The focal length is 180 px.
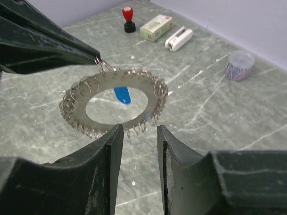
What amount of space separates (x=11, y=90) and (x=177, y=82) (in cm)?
46.0

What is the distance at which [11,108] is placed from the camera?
453 millimetres

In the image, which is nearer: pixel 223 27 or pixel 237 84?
pixel 237 84

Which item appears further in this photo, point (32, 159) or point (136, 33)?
point (136, 33)

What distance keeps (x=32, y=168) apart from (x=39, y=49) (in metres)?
0.13

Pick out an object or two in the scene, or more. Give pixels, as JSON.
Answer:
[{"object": "keyring", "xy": [114, 105]}]

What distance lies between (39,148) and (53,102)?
124 millimetres

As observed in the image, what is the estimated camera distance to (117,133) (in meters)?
0.12

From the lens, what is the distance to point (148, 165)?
348 mm

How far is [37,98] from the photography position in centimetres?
46.8

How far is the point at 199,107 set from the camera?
42.0 centimetres

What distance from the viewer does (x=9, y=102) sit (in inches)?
18.37

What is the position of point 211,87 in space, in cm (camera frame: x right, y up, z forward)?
(16.6, 4.7, 45.3)

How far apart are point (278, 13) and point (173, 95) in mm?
333

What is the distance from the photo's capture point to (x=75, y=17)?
694 mm

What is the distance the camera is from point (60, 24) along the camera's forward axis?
67.6cm

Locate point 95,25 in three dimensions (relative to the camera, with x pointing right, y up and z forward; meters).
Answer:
(-0.194, 0.307, 0.665)
